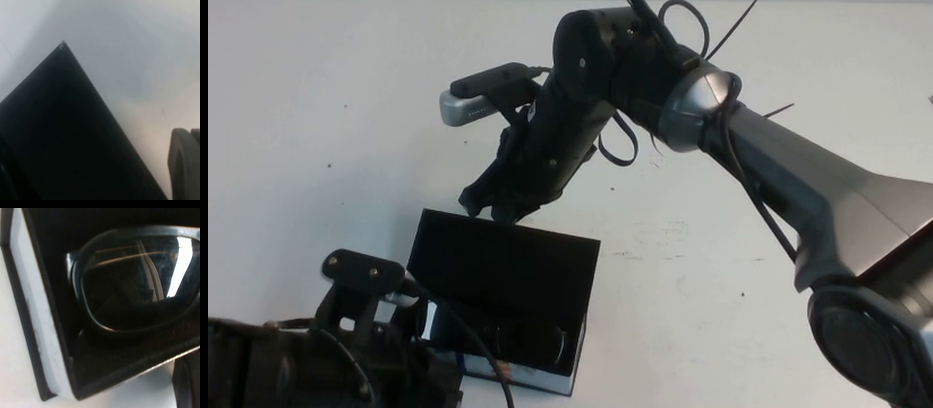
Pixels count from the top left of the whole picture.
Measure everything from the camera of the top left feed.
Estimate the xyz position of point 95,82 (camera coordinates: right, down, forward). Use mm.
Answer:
(-4, -14, 212)

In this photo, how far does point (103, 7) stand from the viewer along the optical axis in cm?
20.7

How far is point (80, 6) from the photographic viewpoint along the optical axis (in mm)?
212

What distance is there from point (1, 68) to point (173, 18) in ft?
0.511

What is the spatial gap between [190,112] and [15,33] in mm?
164

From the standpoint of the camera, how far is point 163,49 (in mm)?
196

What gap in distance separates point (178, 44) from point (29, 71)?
0.419ft

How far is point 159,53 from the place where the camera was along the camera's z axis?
0.197m

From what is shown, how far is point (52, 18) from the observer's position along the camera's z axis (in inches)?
8.63

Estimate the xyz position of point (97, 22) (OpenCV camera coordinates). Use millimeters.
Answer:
(-2, -63, 209)

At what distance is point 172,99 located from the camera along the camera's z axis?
7.68 inches

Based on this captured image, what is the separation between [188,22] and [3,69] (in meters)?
0.164

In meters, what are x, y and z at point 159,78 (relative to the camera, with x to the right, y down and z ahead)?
(0.045, -0.016, 0.197)

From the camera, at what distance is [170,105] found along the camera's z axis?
196mm

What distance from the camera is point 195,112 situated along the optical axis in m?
0.191

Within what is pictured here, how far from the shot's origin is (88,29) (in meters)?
0.211

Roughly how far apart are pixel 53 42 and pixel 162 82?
0.099 m

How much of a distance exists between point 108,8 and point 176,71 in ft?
0.242
